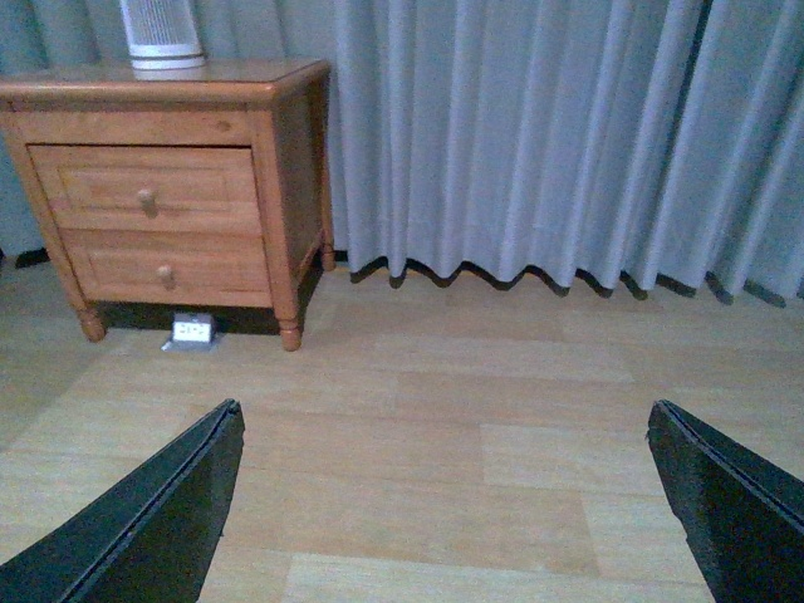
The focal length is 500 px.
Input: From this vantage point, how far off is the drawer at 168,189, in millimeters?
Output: 823
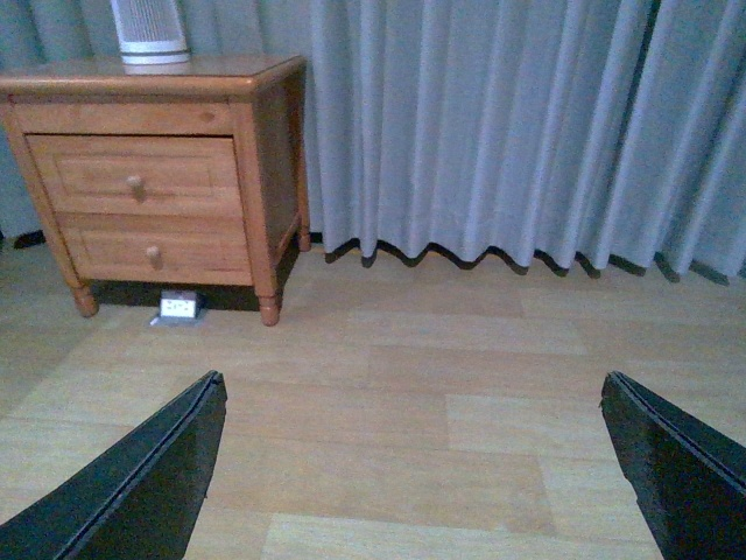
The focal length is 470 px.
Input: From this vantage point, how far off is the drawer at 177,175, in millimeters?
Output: 820
